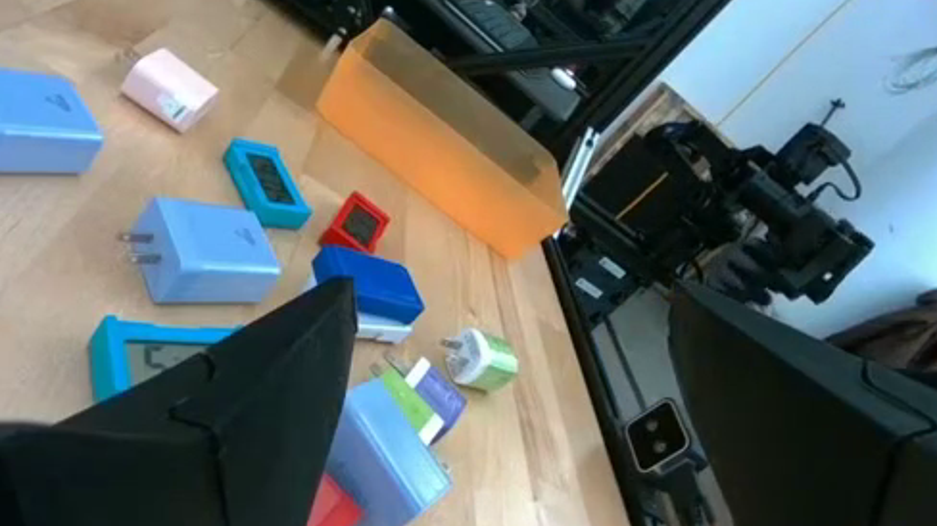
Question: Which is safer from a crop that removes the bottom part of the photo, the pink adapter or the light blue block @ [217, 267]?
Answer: the pink adapter

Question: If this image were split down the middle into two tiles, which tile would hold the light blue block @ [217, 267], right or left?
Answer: left

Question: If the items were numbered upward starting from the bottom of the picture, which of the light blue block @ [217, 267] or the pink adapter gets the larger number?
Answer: the pink adapter

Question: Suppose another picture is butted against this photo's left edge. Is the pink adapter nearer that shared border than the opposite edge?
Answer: yes

